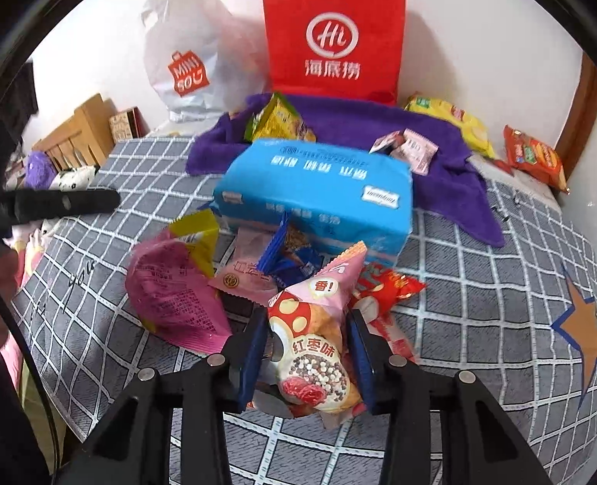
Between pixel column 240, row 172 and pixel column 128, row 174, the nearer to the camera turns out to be pixel column 240, row 172.
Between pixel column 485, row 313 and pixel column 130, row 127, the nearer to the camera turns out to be pixel column 485, row 313.
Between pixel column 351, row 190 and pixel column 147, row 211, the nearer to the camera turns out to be pixel column 351, row 190.
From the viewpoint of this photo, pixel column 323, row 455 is 10.7 cm away.
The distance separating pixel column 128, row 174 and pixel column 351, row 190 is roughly 37.2 cm.
